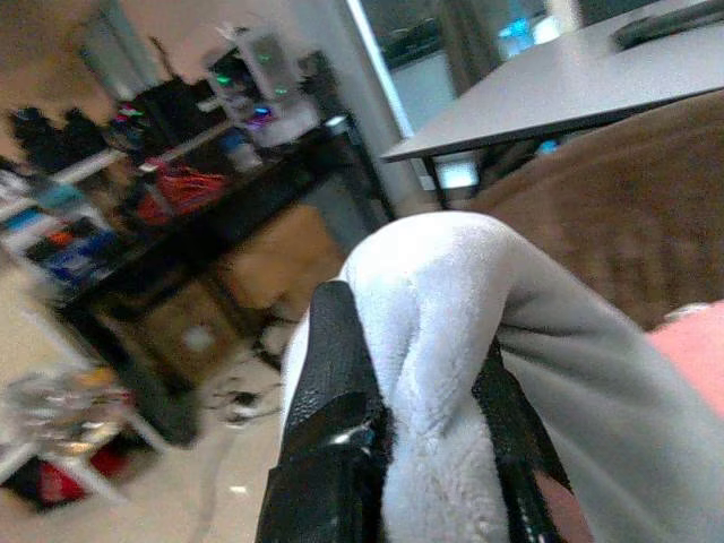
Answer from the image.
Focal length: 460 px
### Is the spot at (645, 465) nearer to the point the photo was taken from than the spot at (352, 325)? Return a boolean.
false

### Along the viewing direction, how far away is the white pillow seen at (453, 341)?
0.060 meters

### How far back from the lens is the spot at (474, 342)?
0.062 meters

